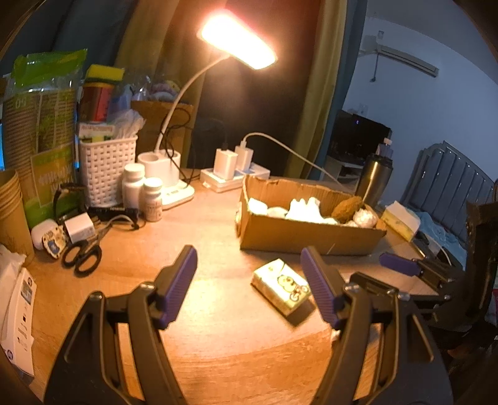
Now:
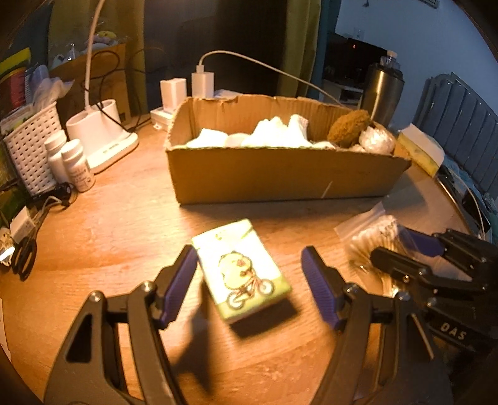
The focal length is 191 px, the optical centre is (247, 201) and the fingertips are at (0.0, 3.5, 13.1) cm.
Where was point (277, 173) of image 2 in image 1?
[305, 236]
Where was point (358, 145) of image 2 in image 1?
[352, 220]
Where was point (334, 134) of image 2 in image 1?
[336, 213]
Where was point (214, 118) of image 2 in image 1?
[260, 192]
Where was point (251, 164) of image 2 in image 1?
[289, 230]
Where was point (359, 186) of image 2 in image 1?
[350, 247]
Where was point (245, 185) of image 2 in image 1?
[285, 242]
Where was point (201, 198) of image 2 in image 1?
[255, 247]
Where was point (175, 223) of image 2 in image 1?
[239, 259]
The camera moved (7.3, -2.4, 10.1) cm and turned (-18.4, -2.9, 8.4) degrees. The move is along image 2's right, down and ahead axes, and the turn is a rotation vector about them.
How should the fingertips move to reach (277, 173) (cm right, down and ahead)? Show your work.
In image 1: (305, 236)
Lens distortion: too large to triangulate
Depth by eye ≈ 15.5 cm
Right of the camera = (x − centre x) × depth / focal length = (277 − 247) × 15.5 / 191 = 2.4 cm
Down from the camera = (y − centre y) × depth / focal length = (173 − 201) × 15.5 / 191 = -2.3 cm
Offset = (right, down, depth) − fingertips = (2.4, -2.3, 15.5) − (0.0, 3.5, 13.1) = (2.4, -5.8, 2.4) cm
If I closed now, would that point be between the fingertips? no
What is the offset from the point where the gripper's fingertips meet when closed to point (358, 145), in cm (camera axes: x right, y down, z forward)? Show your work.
In image 1: (352, 220)
Lens distortion: too large to triangulate
Depth by eye ≈ 20.9 cm
Right of the camera ≈ 14.3 cm
Down from the camera ≈ -7.3 cm
Offset = (right, down, depth) − fingertips = (14.3, -7.3, 20.9) − (0.0, 3.5, 13.1) = (14.3, -10.8, 7.8) cm
If I closed now, would that point be between the fingertips? no
